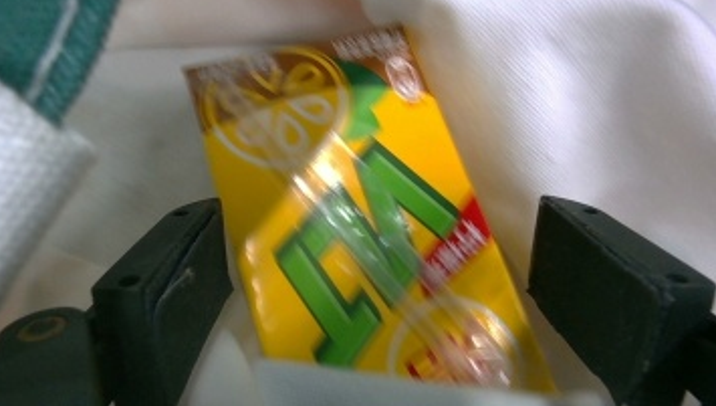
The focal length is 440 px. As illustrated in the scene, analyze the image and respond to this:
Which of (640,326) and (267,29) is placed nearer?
(640,326)

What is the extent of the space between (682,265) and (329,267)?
0.060 meters

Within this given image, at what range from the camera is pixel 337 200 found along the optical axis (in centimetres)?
9.1

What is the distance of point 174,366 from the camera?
70 millimetres

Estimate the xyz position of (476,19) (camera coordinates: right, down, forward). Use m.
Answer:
(0.035, -0.053, 0.128)

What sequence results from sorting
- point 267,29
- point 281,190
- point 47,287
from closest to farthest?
point 281,190 → point 47,287 → point 267,29

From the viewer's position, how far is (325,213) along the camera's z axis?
9.0 centimetres

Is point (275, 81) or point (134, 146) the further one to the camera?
point (134, 146)

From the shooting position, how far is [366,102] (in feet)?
0.312

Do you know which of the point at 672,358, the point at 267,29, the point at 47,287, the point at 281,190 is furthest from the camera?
the point at 267,29

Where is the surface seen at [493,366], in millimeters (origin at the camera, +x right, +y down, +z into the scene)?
(27, 32, 88)

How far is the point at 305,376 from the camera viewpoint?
0.271ft

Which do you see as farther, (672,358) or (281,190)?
(281,190)

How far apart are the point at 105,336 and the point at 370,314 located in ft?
0.153

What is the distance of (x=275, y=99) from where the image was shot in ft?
0.305

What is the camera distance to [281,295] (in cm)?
8.6

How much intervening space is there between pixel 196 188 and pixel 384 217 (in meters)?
0.087

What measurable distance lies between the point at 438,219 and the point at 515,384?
3.6 cm

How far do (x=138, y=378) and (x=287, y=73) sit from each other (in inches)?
2.56

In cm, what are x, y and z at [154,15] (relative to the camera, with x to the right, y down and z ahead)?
(-7.5, -6.9, 15.6)

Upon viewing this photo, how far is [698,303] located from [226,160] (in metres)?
0.084

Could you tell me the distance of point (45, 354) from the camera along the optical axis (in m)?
0.056

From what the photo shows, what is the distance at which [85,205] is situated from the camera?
0.143m
